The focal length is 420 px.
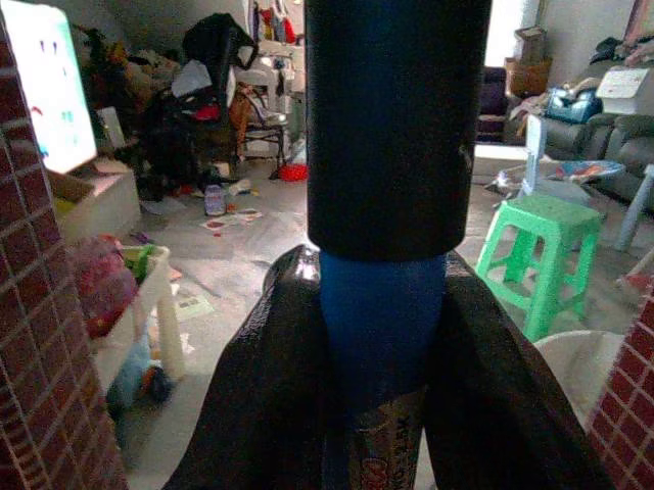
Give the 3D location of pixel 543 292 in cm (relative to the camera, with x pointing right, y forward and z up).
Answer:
(64.3, 124.3, -15.5)

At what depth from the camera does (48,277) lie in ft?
1.584

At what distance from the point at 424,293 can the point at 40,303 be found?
1.743 ft

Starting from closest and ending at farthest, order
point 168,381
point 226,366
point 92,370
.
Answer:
1. point 226,366
2. point 92,370
3. point 168,381

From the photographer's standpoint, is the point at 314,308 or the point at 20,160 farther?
the point at 20,160

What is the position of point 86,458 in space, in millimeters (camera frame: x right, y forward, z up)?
(-331, 565, -297)

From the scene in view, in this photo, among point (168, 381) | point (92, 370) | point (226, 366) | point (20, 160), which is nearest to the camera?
point (226, 366)

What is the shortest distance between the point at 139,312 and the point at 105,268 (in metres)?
0.121

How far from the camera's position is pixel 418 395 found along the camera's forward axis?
0.073 metres

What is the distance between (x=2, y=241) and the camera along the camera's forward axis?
40.8cm

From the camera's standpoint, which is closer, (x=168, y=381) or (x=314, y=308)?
(x=314, y=308)

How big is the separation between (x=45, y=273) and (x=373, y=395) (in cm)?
52.7

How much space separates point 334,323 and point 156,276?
3.226ft

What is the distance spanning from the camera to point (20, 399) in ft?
1.417

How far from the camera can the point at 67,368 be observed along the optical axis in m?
0.520

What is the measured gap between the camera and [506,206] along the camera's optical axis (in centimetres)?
133.7

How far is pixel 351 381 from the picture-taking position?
6.8 centimetres

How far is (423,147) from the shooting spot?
0.185 feet

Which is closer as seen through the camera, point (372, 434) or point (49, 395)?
point (372, 434)

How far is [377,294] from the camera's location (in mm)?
61

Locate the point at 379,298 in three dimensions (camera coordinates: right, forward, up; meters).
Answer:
(0.008, 0.061, -0.009)

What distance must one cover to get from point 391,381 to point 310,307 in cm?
1.8
